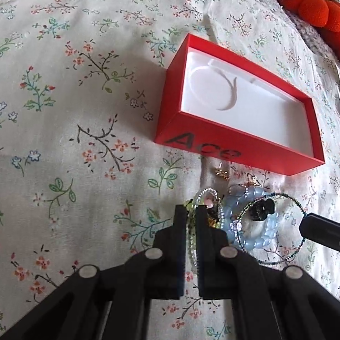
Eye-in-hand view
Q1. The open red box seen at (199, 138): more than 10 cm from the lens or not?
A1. Yep

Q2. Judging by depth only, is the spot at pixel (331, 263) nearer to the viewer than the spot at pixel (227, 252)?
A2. Nope

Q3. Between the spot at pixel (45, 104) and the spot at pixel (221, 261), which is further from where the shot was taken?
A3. The spot at pixel (45, 104)

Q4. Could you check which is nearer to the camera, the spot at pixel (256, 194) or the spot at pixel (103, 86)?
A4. The spot at pixel (103, 86)

